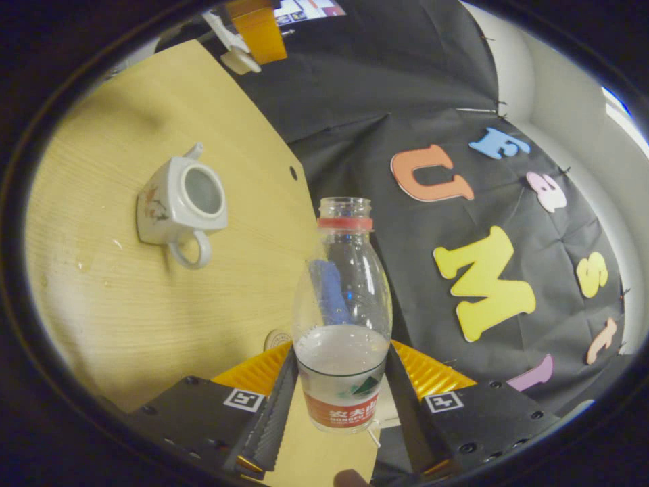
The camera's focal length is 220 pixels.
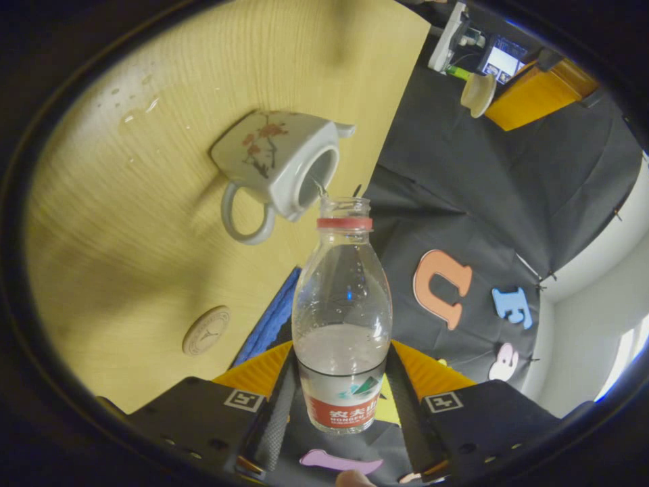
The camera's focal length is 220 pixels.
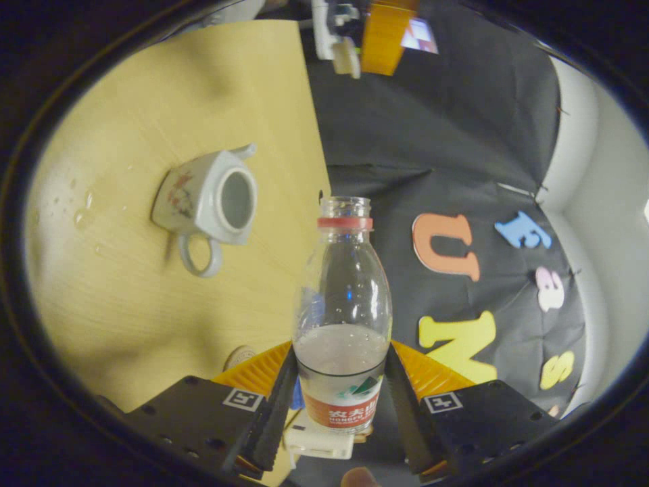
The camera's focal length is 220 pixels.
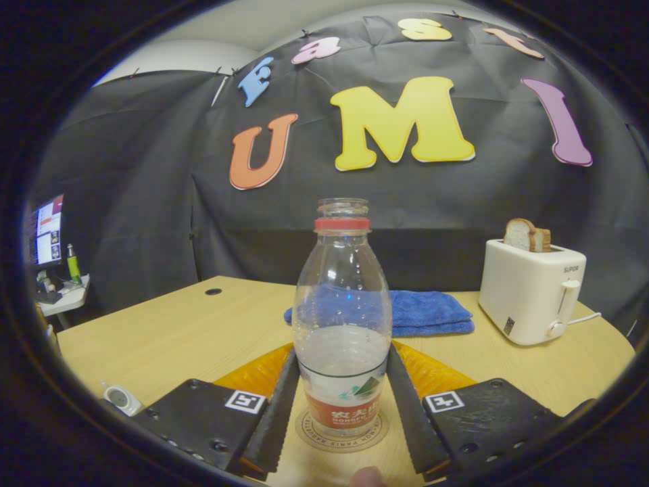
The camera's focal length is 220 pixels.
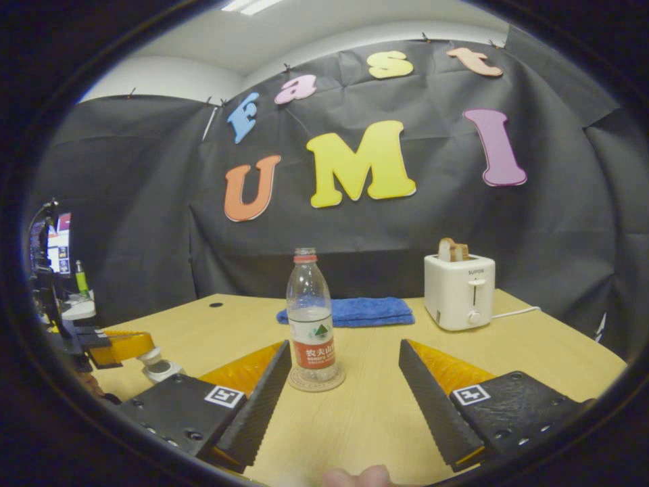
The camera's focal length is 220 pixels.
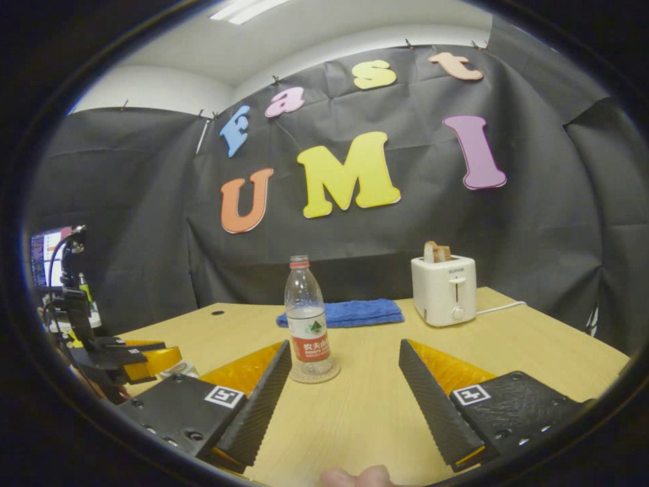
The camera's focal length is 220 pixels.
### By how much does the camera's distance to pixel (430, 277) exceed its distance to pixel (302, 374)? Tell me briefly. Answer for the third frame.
Pixel (430, 277) sits 57 centimetres further back.

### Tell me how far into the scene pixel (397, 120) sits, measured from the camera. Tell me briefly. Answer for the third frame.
It's about 73 centimetres away.

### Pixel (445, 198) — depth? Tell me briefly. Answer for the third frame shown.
Looks like 91 centimetres.

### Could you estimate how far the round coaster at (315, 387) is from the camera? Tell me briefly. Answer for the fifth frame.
25 centimetres or so.

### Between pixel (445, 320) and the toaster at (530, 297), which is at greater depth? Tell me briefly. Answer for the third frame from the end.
Pixel (445, 320) is further.

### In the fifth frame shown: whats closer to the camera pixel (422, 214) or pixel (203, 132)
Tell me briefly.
The nearer one is pixel (422, 214).

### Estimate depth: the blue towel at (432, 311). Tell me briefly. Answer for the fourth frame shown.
It's roughly 33 centimetres from the lens.

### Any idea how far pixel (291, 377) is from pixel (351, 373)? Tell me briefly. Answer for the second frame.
They're about 4 centimetres apart.

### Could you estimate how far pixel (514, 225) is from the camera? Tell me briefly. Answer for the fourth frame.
Estimated at 27 centimetres.

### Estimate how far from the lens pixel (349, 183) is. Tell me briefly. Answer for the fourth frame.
Roughly 52 centimetres from the viewpoint.

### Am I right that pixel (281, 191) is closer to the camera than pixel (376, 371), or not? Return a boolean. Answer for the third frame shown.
False

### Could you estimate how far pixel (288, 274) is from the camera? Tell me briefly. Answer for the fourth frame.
About 66 centimetres from the camera.

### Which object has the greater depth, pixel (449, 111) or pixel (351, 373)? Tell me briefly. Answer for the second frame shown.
Pixel (449, 111), by depth.

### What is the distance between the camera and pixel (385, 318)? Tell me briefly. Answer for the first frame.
Somewhere near 10 centimetres.

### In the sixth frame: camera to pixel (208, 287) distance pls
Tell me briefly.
Pixel (208, 287) sits about 103 centimetres away.

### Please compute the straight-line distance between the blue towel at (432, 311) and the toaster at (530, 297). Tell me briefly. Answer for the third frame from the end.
Around 18 centimetres, point to point.

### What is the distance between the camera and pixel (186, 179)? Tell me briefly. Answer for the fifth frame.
Around 108 centimetres.

